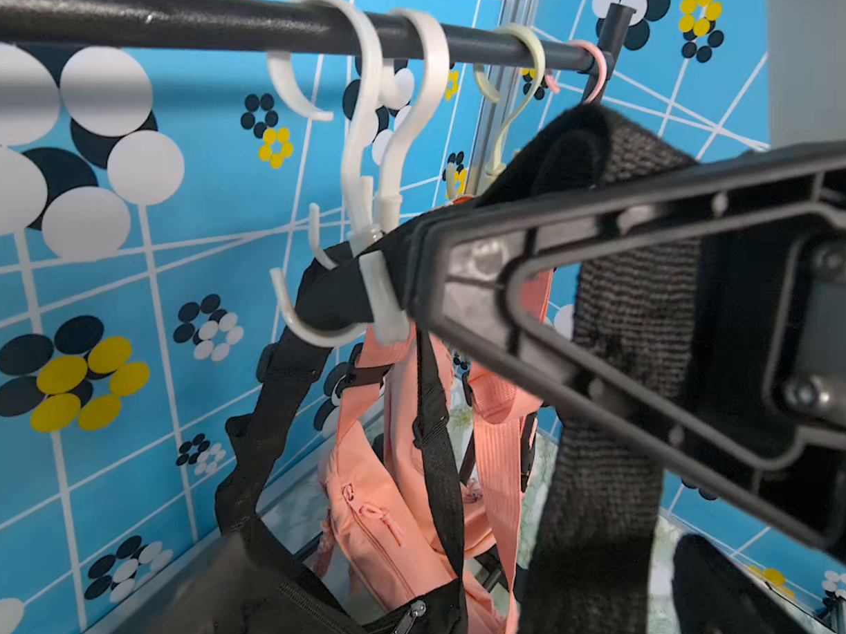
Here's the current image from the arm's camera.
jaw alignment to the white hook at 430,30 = 0.3 in left / 3.7 in up
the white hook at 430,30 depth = 8.0 in
